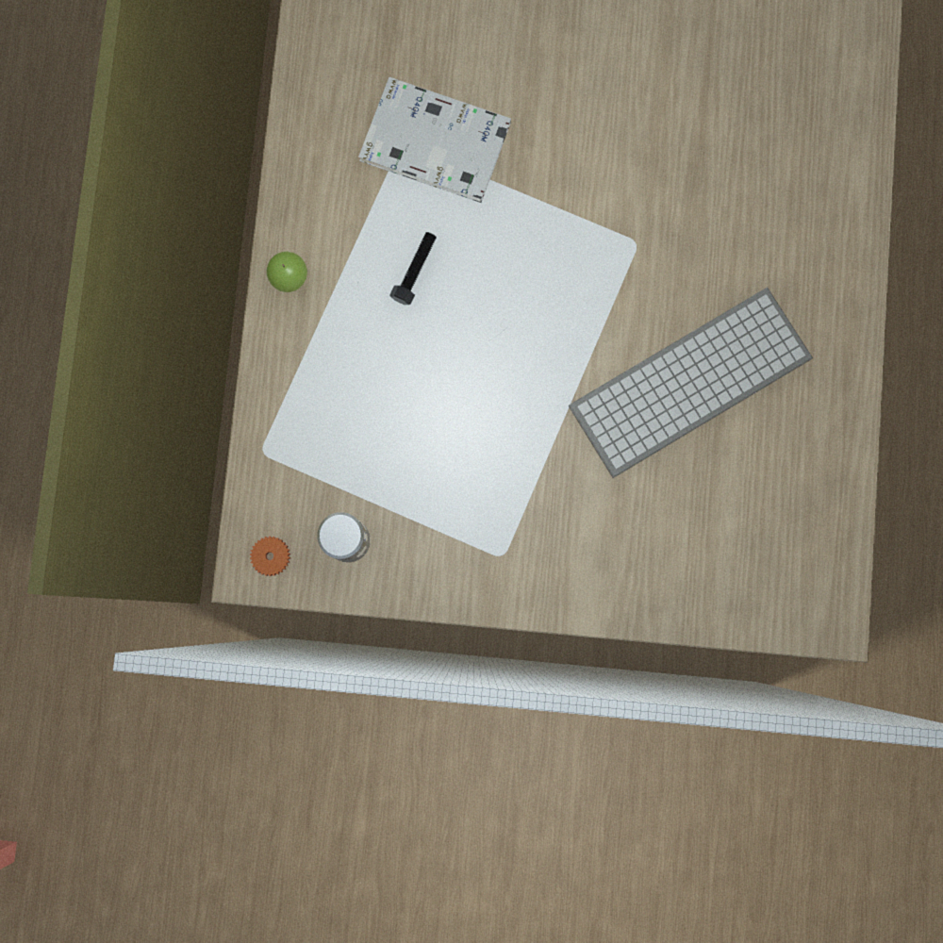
point-to-point distance the bolt at [413, 272]–the gear at [277, 559] (m) ... 0.48
distance camera to the gear at [277, 559] (m) ... 1.84
additional distance pixel [253, 162] beyond the book at [435, 140] (m) ... 0.81
